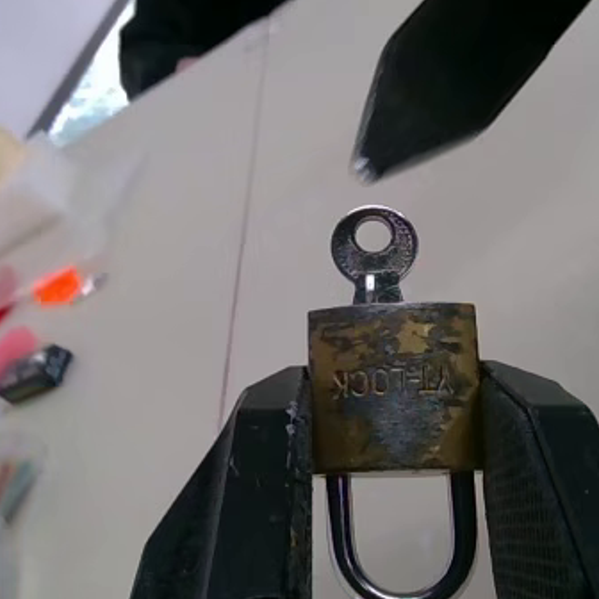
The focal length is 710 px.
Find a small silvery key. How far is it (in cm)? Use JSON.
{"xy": [369, 250], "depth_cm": 10.5}
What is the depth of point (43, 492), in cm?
36.2
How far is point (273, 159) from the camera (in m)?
0.47
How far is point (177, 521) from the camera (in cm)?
6.9
